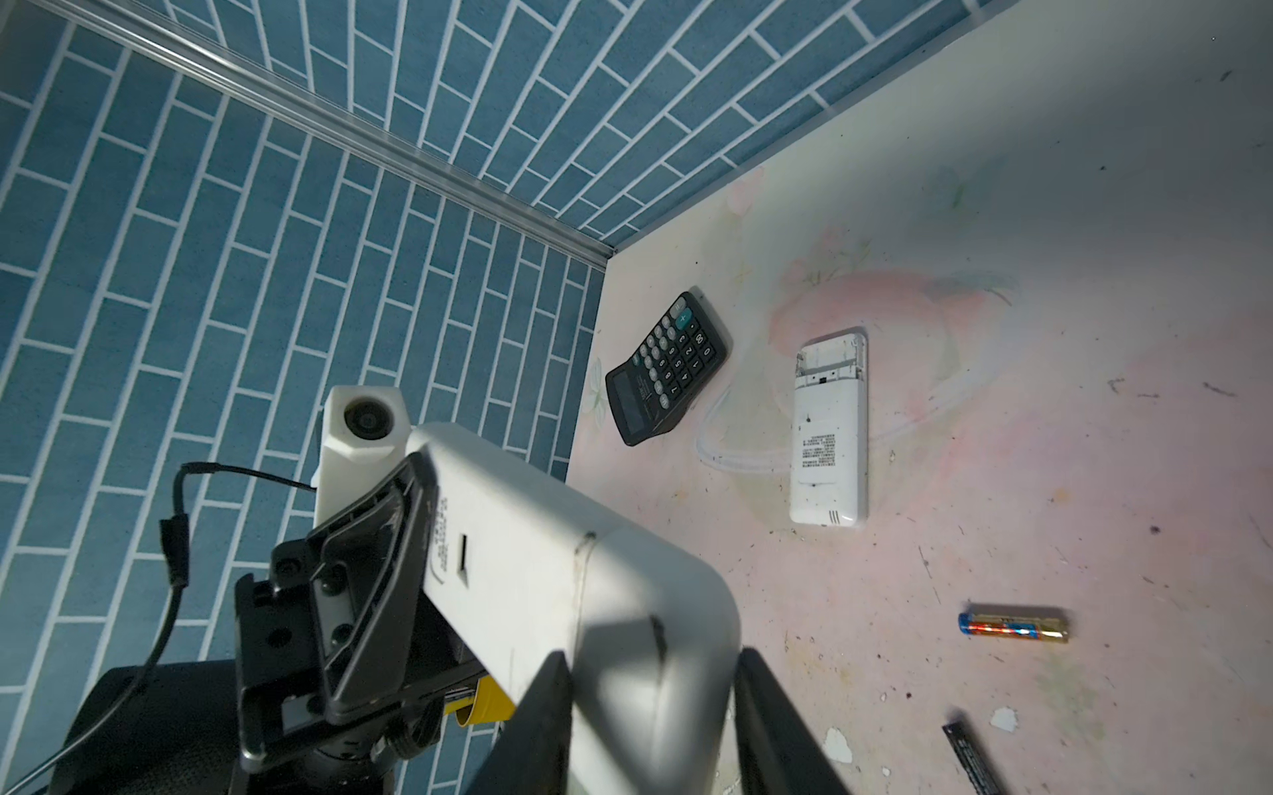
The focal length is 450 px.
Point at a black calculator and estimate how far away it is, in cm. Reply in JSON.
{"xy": [656, 382], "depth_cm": 49.7}
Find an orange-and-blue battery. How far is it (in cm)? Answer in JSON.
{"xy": [1031, 627], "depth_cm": 21.4}
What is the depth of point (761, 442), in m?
0.388
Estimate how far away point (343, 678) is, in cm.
13.7
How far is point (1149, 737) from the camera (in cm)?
18.3
